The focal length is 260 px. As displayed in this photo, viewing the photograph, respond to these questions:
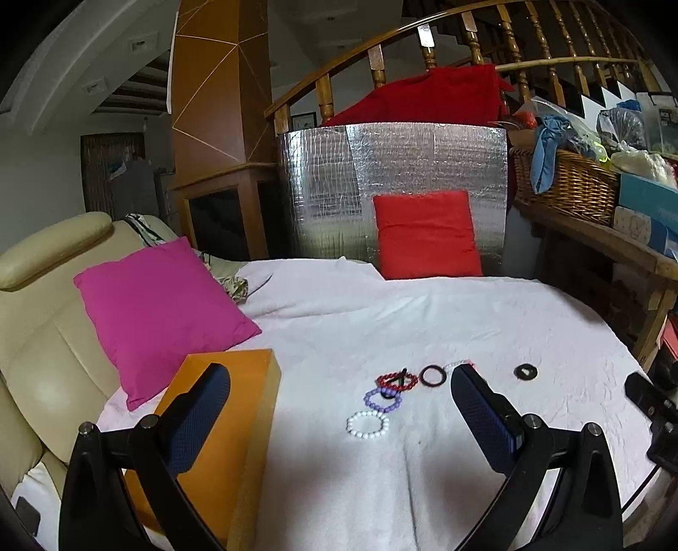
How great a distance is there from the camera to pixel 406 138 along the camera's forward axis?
912 mm

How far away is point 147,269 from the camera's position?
51.5 centimetres

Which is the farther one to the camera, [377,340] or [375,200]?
[375,200]

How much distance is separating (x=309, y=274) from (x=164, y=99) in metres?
4.64

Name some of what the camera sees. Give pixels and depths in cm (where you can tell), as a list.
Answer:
- white cloth (423,321): 59.8 cm
- pink cushion (161,309): 48.7 cm
- white bead bracelet (367,424)
- flat black ring (526,372)
- red bead bracelet (397,381)
- dark red ring (432,375)

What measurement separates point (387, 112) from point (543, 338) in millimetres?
985

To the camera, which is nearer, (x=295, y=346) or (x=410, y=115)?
(x=295, y=346)

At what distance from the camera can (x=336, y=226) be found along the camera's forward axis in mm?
1146

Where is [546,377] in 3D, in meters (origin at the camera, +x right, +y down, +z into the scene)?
(0.397, 0.165, 0.357)

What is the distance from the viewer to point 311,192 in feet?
3.57

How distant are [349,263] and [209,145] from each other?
0.75 meters

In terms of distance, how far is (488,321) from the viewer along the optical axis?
558 mm

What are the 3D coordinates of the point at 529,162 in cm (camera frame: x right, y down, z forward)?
(64.6, -43.8, 62.4)

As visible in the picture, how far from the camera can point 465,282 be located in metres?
0.76

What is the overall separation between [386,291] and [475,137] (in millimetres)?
776

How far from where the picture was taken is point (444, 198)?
3.162 ft

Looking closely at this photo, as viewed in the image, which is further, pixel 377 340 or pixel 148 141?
pixel 148 141

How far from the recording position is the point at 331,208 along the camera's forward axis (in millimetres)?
1109
